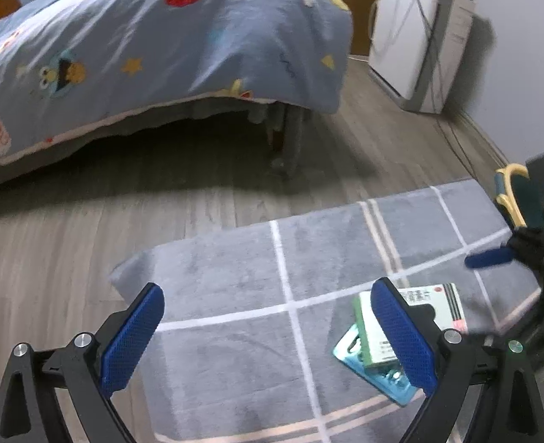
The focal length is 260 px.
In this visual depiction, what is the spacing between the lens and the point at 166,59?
0.413 m

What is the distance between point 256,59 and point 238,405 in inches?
20.20

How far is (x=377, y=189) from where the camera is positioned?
64.4 centimetres

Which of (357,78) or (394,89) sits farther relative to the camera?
(357,78)

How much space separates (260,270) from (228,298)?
0.143 feet

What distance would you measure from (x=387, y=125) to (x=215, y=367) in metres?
0.911

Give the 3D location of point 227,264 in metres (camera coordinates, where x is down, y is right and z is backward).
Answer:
(0.044, -0.046, -0.266)

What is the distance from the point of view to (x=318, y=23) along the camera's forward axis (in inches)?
15.83

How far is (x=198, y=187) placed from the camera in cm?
62.8

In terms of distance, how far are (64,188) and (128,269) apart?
1.990ft

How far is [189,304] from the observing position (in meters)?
0.238

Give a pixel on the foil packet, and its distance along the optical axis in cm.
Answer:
(353,350), 21.4 cm

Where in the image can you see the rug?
(225, 270)

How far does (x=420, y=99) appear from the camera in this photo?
2.793 ft

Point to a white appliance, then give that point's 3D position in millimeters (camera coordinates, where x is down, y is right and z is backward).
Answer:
(416, 42), at (-657, 541, -684)

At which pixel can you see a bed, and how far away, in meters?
[141,37], 0.370 meters

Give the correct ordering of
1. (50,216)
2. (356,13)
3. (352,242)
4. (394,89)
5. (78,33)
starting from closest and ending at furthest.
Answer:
1. (352,242)
2. (78,33)
3. (50,216)
4. (394,89)
5. (356,13)

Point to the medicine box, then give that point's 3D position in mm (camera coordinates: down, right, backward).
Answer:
(437, 300), at (83, 173, -223)

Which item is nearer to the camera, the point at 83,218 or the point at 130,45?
the point at 130,45

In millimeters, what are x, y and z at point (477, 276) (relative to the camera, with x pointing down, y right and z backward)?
(74, 267, -255)

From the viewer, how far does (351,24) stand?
413 millimetres

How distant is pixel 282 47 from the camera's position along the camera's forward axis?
40.8 cm
